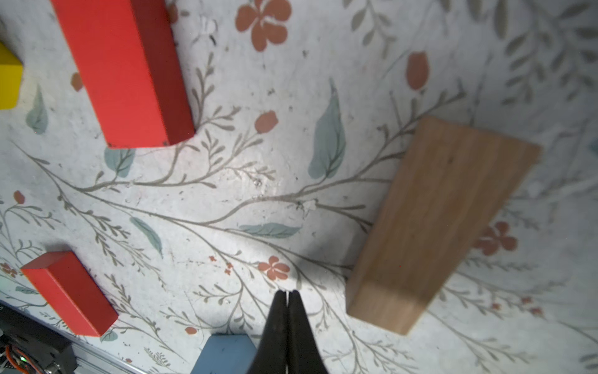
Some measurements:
Looking at this photo, what's the depth of the point at <86, 258>?
[A] 140 mm
[B] 86 mm
-> A
how far away is the tan brick at <443, 222> from the point at <120, 40>
[A] 111 mm
[B] 210 mm
-> A
Say how far the point at <86, 258> is from the point at <384, 288>.
[A] 61 mm
[B] 105 mm
[C] 183 mm
-> C
Estimate the distance between the camera and the tan brick at <443, 222>.
[A] 63 mm
[B] 34 mm
-> A
Tell me which of the point at <301, 215> and the point at <41, 245> is more distant from the lens.
[A] the point at <301, 215>
[B] the point at <41, 245>
-> B
Which object has the greater depth, the point at <120, 40> or the point at <49, 282>?
[A] the point at <49, 282>
[B] the point at <120, 40>
-> A
Please compare the point at <384, 288> and the point at <135, 253> and say which is nearer to the camera.
[A] the point at <135, 253>
[B] the point at <384, 288>
-> B
